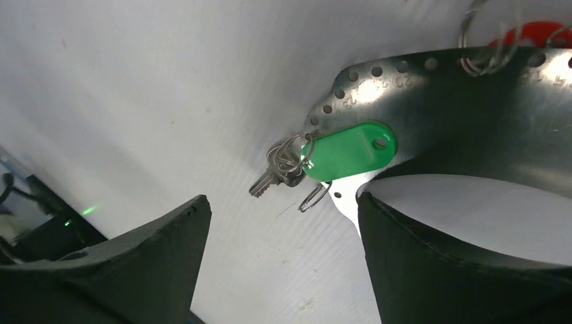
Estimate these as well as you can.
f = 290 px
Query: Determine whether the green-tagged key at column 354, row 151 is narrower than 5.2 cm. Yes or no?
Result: Yes.
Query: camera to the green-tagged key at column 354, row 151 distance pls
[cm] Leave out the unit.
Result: 13
